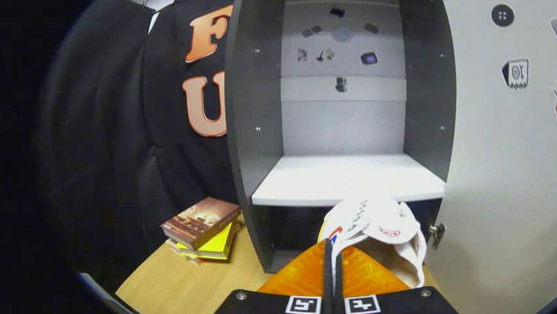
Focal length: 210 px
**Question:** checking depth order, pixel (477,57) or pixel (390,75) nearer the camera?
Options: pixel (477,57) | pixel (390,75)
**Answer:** pixel (477,57)

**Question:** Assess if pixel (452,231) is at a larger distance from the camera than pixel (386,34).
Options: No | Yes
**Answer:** No

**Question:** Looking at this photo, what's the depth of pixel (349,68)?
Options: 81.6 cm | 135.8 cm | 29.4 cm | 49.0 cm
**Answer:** 49.0 cm

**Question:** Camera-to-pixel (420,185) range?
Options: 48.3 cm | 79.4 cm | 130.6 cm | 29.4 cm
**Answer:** 29.4 cm

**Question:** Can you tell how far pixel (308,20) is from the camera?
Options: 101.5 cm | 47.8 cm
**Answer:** 47.8 cm

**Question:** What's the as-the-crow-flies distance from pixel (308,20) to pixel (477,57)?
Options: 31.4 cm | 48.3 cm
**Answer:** 48.3 cm

